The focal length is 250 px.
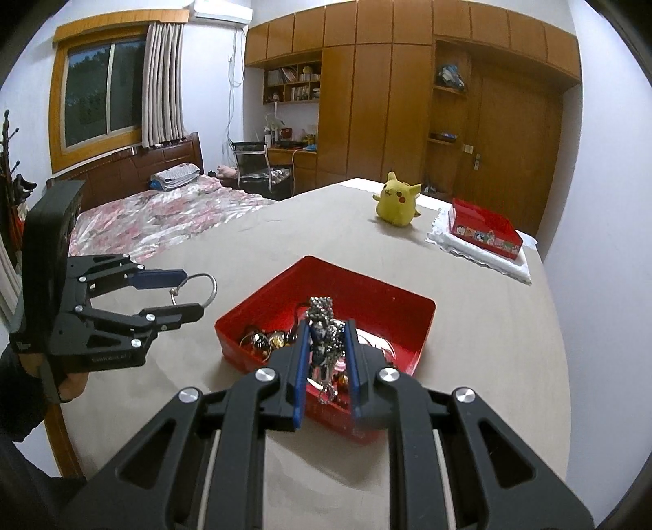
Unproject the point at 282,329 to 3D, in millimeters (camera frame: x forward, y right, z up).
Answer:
(392, -73, -101)

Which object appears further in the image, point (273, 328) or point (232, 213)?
point (232, 213)

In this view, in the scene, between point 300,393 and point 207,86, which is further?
point 207,86

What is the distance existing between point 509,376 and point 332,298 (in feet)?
1.18

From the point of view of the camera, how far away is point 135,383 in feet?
0.86

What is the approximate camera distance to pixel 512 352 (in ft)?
1.16

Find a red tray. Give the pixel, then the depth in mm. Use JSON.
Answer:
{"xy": [366, 284], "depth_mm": 421}

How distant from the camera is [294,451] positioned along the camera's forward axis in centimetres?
22.8

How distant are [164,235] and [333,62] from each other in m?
2.15

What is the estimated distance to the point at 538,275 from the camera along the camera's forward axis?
596 millimetres

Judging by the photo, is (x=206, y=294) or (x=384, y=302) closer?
(x=384, y=302)

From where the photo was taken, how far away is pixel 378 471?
0.21m

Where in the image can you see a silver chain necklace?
(324, 327)

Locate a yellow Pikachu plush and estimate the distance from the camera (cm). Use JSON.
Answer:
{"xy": [397, 200], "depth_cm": 71.1}

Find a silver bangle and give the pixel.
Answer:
(204,284)

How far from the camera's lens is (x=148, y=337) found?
13.6 cm

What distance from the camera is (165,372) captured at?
0.29 metres

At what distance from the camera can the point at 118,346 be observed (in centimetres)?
11.1

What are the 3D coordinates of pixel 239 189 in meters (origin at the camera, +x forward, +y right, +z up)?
(2.538, -0.957, 0.855)

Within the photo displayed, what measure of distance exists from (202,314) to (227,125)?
3252 mm

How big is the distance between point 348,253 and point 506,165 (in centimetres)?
242.5
